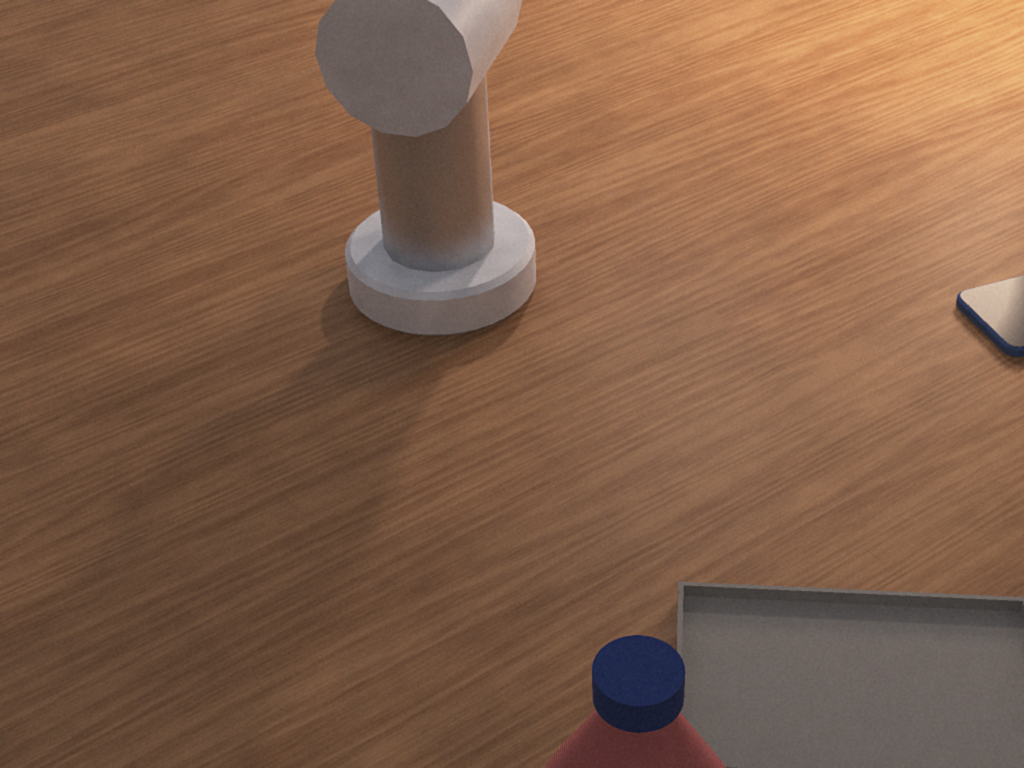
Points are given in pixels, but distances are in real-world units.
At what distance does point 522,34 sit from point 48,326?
523 mm

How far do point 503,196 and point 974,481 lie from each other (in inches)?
16.68

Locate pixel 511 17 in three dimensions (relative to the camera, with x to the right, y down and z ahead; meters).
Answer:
(0.000, -0.226, 0.965)

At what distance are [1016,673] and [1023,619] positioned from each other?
3.6cm

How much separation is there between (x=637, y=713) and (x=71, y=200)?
0.81 metres

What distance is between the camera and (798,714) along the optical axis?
76.3cm

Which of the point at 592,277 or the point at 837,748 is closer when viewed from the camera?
the point at 837,748

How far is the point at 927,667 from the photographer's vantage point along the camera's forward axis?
78.3cm

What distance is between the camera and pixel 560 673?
793 millimetres

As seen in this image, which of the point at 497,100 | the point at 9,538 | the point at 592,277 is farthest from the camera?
the point at 497,100

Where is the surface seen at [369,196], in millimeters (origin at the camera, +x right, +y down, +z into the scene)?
(-106, -139, 1163)

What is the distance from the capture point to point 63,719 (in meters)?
0.78

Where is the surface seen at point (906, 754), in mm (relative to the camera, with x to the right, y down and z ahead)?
(187, 175, 741)

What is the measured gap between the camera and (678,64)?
1.31 meters

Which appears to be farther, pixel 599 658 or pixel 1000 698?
pixel 1000 698

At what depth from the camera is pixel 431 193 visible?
38.67 inches

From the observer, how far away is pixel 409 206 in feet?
3.25

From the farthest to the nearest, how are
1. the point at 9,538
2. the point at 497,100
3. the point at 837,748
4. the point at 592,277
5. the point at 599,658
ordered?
the point at 497,100 > the point at 592,277 > the point at 9,538 > the point at 837,748 > the point at 599,658

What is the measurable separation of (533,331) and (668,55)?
0.40 m

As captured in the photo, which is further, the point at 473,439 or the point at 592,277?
the point at 592,277

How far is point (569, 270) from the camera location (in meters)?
1.08

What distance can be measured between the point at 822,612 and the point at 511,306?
1.043 ft

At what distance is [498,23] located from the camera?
939 mm
